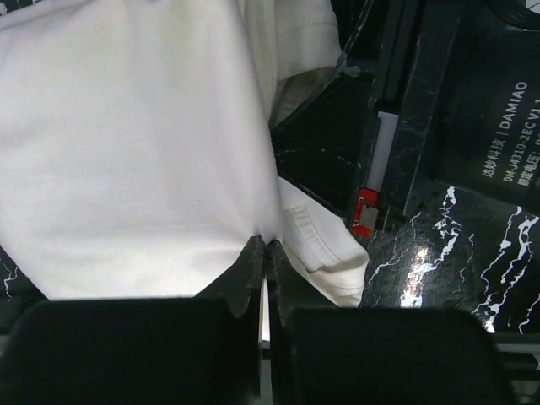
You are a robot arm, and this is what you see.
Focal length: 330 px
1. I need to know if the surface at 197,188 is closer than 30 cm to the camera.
yes
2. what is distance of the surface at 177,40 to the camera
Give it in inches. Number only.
6.2
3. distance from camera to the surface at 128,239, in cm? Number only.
19.9
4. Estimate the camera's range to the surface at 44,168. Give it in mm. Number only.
192
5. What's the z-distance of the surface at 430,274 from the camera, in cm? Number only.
25.6
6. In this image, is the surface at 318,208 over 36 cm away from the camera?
no
